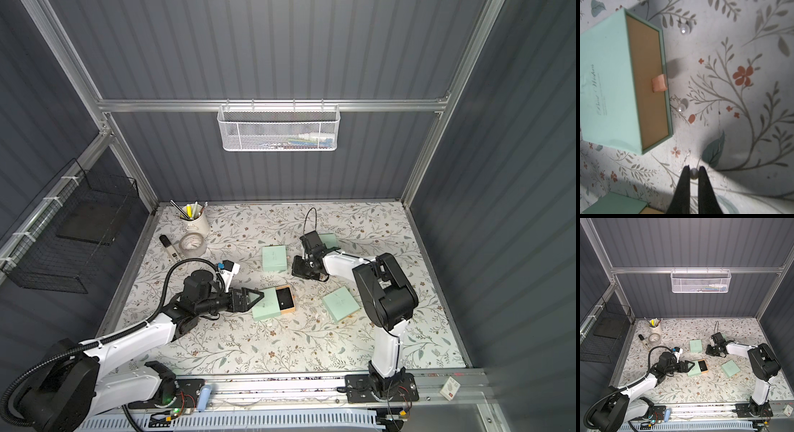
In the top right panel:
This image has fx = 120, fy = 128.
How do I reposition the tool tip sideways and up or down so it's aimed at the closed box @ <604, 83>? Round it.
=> Left 3 in, up 2 in.
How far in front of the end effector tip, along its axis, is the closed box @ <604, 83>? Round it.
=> 1 in.
